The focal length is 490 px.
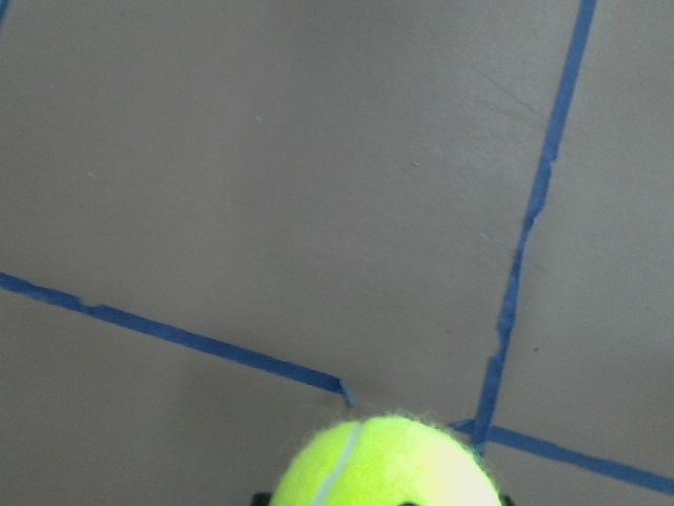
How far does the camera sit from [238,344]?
0.317 meters

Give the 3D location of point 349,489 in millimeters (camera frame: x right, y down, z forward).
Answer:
(3, 59, 121)

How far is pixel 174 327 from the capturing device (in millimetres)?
321

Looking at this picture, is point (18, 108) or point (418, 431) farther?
point (18, 108)

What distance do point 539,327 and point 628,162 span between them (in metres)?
0.122

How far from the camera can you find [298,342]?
1.034 feet

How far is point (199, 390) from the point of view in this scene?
31.6 centimetres

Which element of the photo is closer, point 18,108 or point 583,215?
point 583,215

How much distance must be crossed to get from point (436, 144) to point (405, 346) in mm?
134

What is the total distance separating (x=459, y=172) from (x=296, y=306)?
13.9 cm

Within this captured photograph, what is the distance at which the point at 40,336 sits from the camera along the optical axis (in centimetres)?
32.6

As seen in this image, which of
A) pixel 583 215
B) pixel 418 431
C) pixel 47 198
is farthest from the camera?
pixel 47 198

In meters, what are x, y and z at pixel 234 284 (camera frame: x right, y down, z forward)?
(-0.069, 0.022, 0.322)

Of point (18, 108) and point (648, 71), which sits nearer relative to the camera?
point (648, 71)

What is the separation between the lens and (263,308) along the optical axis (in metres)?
0.319

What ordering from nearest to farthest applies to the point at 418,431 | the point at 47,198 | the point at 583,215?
the point at 418,431 < the point at 583,215 < the point at 47,198

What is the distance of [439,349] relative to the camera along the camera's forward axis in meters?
0.309

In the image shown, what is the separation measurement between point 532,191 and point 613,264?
2.67 inches

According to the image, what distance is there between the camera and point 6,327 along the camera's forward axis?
328 mm

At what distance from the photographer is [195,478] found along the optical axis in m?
0.310

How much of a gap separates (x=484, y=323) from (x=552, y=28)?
0.666 feet

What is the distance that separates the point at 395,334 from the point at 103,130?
0.245 metres

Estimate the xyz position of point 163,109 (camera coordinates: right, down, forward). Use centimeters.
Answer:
(-12.1, -9.9, 33.9)
